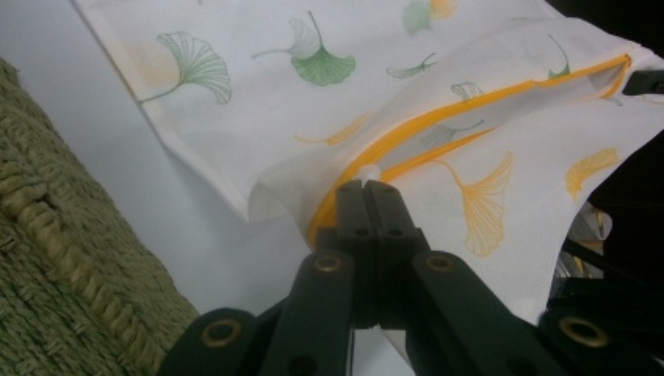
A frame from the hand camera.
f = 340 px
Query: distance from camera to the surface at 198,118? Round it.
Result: Roughly 8 in
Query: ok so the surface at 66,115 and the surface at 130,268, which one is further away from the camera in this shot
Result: The surface at 66,115
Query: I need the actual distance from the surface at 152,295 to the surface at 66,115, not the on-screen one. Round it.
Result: Roughly 5 in
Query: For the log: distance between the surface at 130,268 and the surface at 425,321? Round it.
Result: Roughly 4 in
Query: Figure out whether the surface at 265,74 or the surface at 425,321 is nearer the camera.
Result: The surface at 425,321
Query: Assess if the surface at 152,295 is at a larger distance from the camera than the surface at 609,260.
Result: No
